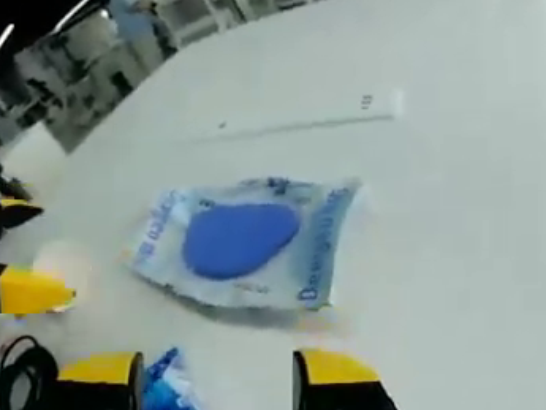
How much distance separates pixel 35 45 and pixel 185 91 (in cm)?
520.4

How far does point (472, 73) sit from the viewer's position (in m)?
0.32

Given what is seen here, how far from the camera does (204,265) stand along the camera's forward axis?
0.26 metres

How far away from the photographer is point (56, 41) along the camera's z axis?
3.93 meters

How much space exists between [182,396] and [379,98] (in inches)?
13.27

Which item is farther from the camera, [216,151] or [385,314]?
[216,151]

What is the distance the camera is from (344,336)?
19.0cm

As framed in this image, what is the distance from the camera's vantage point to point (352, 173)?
0.29 m

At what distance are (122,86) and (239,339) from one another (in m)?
4.88

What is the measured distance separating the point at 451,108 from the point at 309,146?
0.511ft

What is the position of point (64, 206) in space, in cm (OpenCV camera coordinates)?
(-36.4, 0.3, 50.7)

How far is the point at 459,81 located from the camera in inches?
12.36

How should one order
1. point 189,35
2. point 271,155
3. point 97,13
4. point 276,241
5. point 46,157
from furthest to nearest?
point 97,13, point 189,35, point 46,157, point 271,155, point 276,241

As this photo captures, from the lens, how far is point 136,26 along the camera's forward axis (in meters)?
3.02

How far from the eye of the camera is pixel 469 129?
0.862ft

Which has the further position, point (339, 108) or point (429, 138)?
point (339, 108)

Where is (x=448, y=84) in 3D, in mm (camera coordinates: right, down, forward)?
(200, -129, 318)

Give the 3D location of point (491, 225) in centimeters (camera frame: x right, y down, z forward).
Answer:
(15.2, 1.4, 19.5)

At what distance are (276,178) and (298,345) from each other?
0.516ft

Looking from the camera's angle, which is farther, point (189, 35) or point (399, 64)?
point (189, 35)

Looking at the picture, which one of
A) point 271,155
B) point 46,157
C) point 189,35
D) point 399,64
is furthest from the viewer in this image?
point 189,35

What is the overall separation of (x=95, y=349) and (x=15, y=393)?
0.13 m

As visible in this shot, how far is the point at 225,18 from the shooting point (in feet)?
9.02
